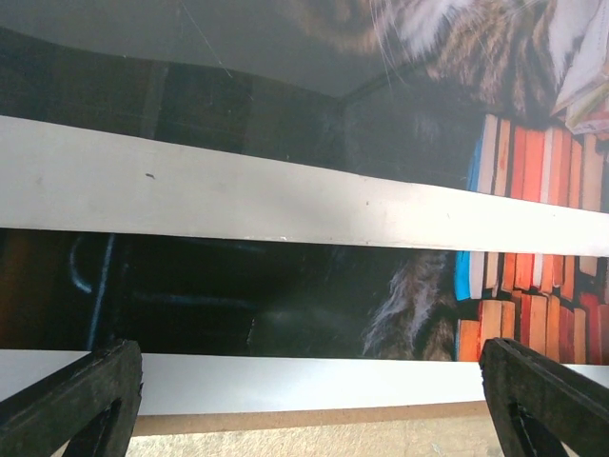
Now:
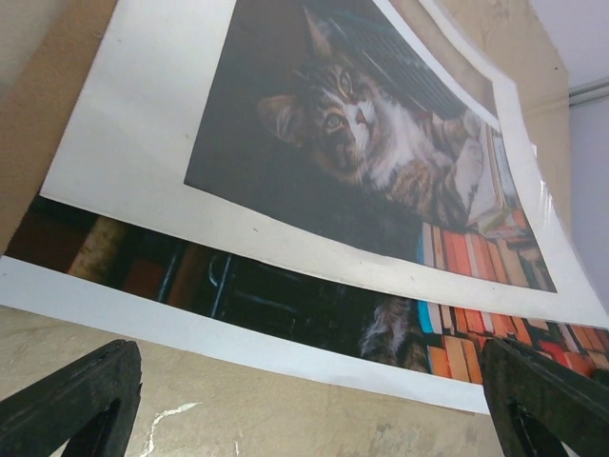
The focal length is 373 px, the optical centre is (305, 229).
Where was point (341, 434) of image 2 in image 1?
out of view
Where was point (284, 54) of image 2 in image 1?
out of view
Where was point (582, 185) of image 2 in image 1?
out of view
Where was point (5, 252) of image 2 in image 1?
out of view
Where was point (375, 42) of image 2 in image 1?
out of view
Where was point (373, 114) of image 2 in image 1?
out of view
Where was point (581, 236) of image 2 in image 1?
out of view
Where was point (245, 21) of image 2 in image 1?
out of view
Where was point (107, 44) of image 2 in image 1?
out of view
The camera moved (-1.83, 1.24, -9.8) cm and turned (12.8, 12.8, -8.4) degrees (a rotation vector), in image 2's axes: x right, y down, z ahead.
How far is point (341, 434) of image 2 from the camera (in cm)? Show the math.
In image 1: out of view, so can't triangulate
Estimated depth ≈ 23.6 cm
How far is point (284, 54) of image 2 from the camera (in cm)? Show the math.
In image 1: out of view, so can't triangulate
Estimated depth ≈ 22.6 cm
